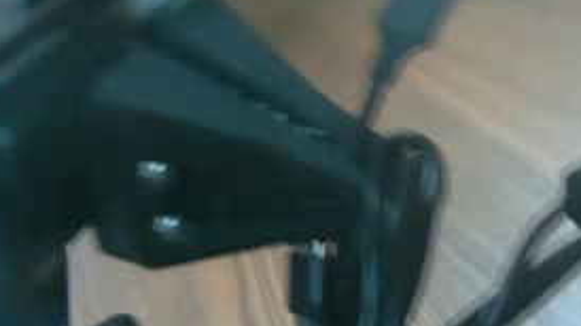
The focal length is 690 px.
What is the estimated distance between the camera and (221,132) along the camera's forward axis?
6.59 inches

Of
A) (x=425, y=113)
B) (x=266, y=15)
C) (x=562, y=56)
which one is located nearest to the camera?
(x=562, y=56)

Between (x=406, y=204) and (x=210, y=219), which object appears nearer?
(x=406, y=204)

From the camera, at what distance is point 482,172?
50.8 cm

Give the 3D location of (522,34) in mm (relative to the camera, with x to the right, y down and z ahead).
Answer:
(212, -117, 598)

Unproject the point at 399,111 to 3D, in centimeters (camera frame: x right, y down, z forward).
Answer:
(10.4, -4.9, 64.0)

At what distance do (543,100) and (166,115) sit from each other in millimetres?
420

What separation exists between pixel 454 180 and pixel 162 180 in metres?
0.38

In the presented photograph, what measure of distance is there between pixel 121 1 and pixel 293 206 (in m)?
0.07

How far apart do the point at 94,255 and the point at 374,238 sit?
2.352ft

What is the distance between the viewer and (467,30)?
66.4 centimetres

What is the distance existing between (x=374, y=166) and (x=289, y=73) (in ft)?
0.11

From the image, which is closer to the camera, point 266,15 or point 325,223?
point 325,223

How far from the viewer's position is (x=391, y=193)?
168mm

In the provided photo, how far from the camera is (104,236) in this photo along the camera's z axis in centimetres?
19.7

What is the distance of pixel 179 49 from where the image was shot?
179 mm

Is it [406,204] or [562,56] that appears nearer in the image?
[406,204]

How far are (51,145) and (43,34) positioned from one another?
0.03 m

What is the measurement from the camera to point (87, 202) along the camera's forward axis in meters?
0.19

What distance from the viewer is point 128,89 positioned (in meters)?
0.17

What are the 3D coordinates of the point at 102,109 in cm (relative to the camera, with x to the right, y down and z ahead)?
(-4.1, -1.3, 16.5)

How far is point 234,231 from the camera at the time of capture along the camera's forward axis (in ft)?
0.63

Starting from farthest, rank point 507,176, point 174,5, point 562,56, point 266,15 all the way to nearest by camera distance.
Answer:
point 266,15 → point 562,56 → point 507,176 → point 174,5
